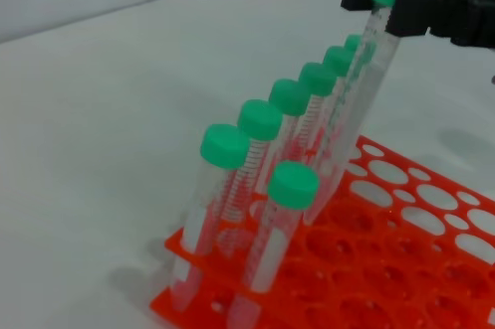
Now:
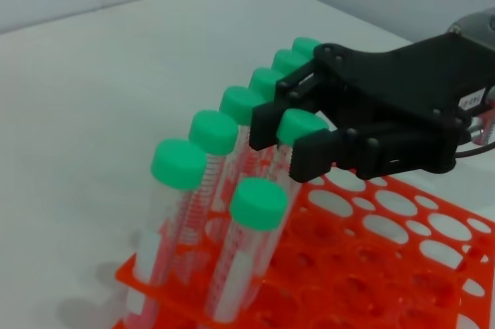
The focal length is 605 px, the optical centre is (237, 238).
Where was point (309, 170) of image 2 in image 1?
moved
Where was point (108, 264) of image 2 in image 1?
[158, 239]
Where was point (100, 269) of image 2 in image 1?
[151, 244]
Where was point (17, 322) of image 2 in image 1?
[75, 284]
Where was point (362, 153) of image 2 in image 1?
moved
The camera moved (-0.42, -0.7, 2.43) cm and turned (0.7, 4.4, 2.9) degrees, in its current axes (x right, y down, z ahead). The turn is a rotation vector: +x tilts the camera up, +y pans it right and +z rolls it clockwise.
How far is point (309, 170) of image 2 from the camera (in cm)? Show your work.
In image 1: it moved, so can't triangulate
Estimated depth ≈ 25.5 cm
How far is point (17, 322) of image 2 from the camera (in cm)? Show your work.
In image 1: (75, 284)
Lens distortion: small
With the camera's turn undone = (75, 284) rotated by (-0.7, -4.4, -2.9) degrees = (27, 302)
Shift in y = 302 - 322 = -20 px
Pixels from centre = 302 - 238 = 64 px
Depth = (focal length * move down - pixels from centre * move ahead) / shift = (605 * (-0.7) - 64 * 2.43) / (-20) = (-423.5 - 155.52) / (-20) = -579.02 / (-20) = 29.0 cm
